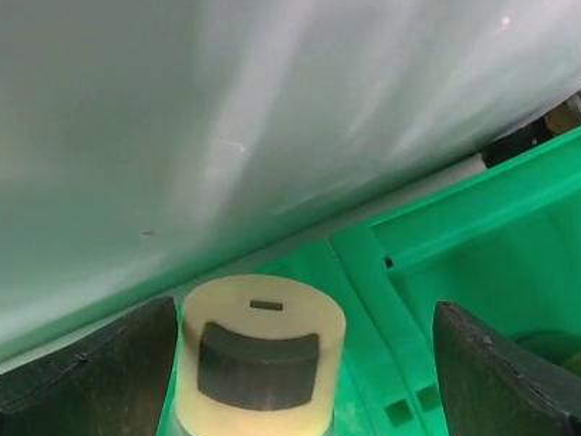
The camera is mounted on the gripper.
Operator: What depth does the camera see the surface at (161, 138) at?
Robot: From where the picture was taken, the surface at (161, 138) is about 0.091 m away.
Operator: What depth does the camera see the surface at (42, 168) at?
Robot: From where the picture was taken, the surface at (42, 168) is about 0.084 m away.
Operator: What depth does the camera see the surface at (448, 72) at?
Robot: From where the picture was taken, the surface at (448, 72) is about 0.126 m away.
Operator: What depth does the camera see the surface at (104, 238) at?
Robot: From where the picture was taken, the surface at (104, 238) is about 0.134 m away.
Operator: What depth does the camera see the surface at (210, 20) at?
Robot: From where the picture was taken, the surface at (210, 20) is about 0.065 m away.
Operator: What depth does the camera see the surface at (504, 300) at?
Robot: From where the picture was taken, the surface at (504, 300) is about 0.232 m away.
